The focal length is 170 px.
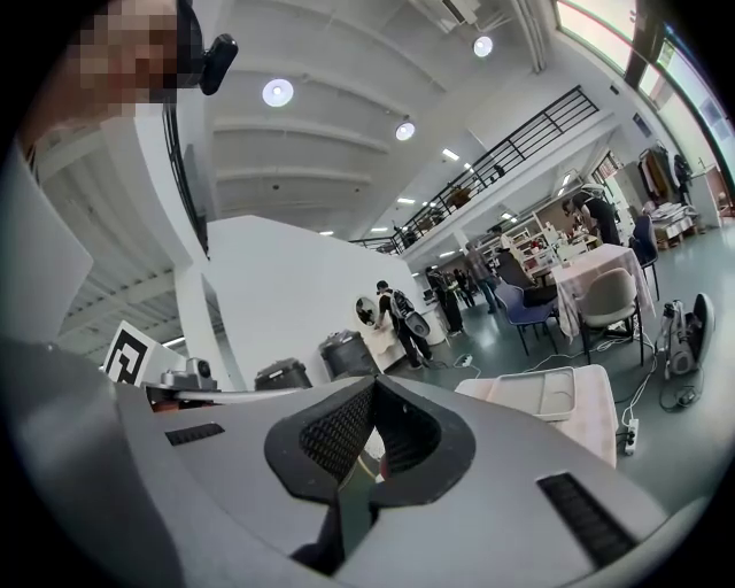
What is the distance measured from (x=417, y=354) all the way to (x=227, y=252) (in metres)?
3.496

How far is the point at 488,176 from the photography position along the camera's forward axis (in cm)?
373.2

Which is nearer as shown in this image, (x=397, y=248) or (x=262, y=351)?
(x=262, y=351)

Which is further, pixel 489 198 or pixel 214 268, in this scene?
pixel 489 198

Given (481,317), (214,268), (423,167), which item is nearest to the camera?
(214,268)

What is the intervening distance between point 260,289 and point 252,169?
13.432ft

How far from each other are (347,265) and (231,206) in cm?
467.2

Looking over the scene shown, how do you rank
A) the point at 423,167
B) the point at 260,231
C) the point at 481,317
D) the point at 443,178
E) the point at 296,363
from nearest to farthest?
the point at 296,363, the point at 260,231, the point at 481,317, the point at 423,167, the point at 443,178

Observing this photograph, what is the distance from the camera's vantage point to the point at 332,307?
2851 mm

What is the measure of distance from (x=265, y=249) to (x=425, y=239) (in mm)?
4516

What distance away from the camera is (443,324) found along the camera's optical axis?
146.57 inches

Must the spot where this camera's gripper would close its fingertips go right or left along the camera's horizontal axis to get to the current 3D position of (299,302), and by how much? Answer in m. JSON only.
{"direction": "left", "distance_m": 1.142}

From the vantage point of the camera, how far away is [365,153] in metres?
4.774

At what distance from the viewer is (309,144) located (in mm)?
3826

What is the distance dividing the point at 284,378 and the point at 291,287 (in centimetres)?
147.8

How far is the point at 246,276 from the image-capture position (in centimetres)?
227.0

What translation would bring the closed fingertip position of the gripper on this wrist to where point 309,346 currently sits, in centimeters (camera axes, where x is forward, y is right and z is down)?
(229.6, -92.4, 73.1)

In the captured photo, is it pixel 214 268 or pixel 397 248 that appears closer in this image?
pixel 214 268

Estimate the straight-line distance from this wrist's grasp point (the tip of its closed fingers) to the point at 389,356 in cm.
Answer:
327.3

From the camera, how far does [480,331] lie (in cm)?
287.5

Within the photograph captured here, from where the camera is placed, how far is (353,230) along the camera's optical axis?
7481 mm

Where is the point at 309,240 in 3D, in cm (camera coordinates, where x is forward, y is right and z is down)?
(305.5, -118.3, -97.2)

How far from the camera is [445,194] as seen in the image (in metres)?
5.074

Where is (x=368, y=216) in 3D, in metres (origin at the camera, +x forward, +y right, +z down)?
(6.921, -0.212, -3.194)

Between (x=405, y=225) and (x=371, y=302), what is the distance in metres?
4.096

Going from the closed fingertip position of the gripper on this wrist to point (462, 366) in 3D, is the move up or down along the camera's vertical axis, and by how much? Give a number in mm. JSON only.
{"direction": "down", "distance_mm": 929}

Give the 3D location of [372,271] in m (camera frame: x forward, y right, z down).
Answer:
(3.625, -0.009, -0.445)
